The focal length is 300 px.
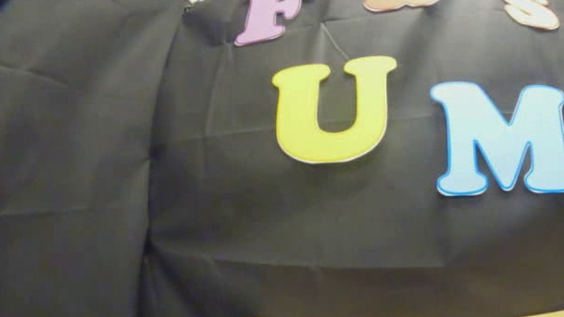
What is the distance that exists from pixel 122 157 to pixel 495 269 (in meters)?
1.269

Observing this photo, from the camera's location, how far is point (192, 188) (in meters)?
0.979

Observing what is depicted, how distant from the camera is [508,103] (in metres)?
0.637

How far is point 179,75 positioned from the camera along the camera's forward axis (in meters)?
1.152

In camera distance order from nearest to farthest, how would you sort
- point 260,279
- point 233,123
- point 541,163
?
point 541,163
point 260,279
point 233,123

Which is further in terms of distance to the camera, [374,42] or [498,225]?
[374,42]

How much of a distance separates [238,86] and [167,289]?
33.47 inches

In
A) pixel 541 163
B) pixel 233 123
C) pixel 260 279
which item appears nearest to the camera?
pixel 541 163

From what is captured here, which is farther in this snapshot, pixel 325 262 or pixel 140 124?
pixel 140 124

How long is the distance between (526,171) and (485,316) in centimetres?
47.6

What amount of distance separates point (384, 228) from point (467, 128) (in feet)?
1.225

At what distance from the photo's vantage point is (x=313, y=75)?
0.912m

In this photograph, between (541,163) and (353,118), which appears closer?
(541,163)

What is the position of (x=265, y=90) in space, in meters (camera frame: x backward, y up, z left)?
(-0.978, 0.261, 0.065)

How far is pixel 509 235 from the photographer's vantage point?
0.560 metres

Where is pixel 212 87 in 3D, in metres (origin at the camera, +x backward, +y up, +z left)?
(-1.065, 0.303, 0.269)

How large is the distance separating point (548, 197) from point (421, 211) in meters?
0.371

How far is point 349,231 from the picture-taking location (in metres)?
0.737

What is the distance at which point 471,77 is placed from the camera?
2.286ft

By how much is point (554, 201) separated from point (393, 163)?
477 millimetres

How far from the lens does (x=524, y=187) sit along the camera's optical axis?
57.2 cm

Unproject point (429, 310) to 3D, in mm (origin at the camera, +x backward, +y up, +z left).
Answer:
(-607, -451, -370)

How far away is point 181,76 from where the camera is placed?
1.144 metres
